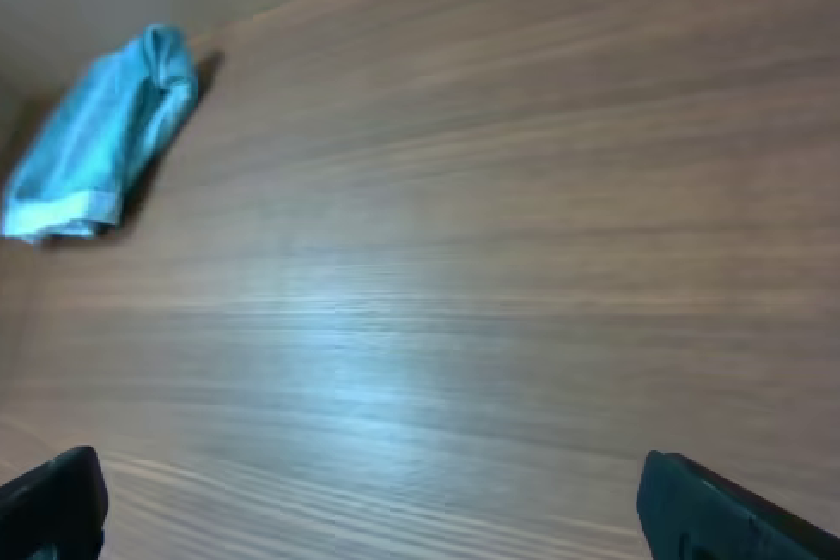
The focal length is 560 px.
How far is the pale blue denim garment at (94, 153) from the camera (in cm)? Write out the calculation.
True span ≈ 29.7 cm
Opposite edges: (36, 241), (177, 30)
Span in pixels = √((177 − 36)² + (241 − 30)²) = 254 px
Distance = focal length × true span ÷ span in pixels = 560 × 29.7 ÷ 254 = 65.5 cm
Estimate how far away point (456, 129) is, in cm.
44.7
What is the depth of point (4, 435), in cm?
58.3
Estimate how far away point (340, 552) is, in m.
0.355
